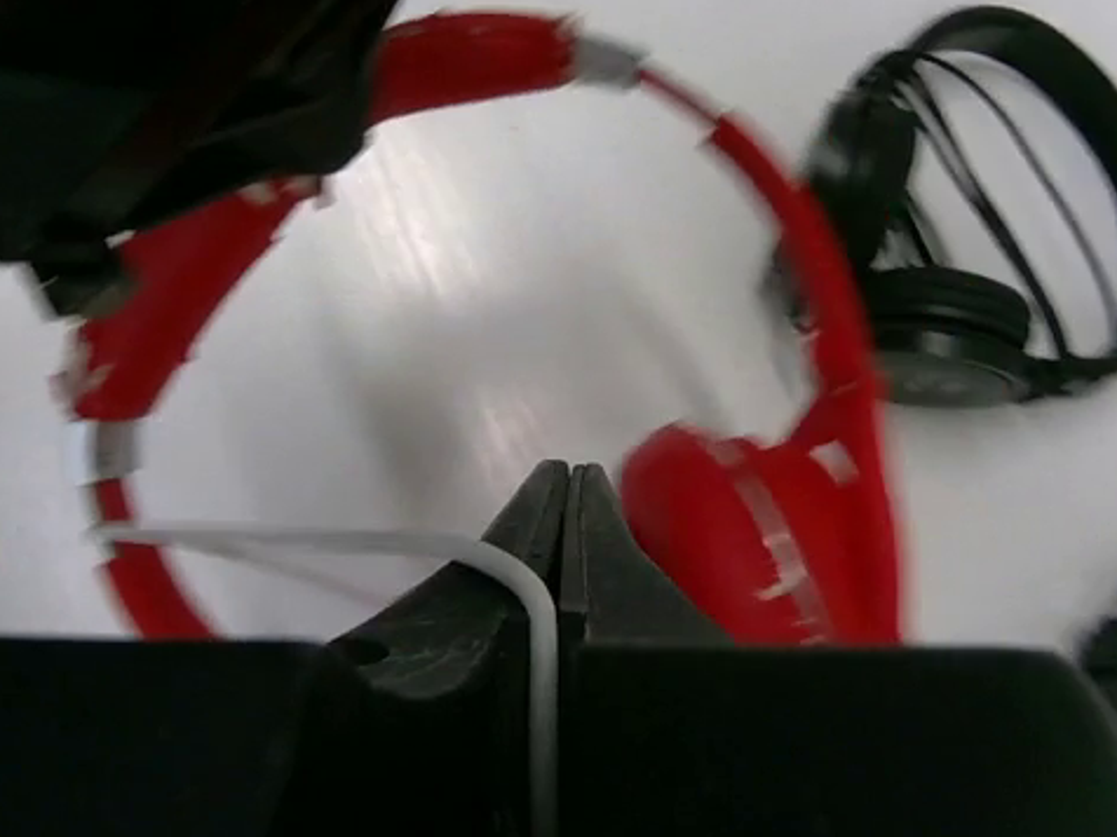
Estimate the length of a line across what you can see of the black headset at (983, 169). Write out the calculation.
True size ≈ 13.9 cm
Opposite edges: (929, 26), (1069, 392)
Apparent size = √((1069 - 929)² + (392 - 26)²) = 392 px
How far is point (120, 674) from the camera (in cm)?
3.3
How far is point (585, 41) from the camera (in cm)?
19.3
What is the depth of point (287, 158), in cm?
18.3
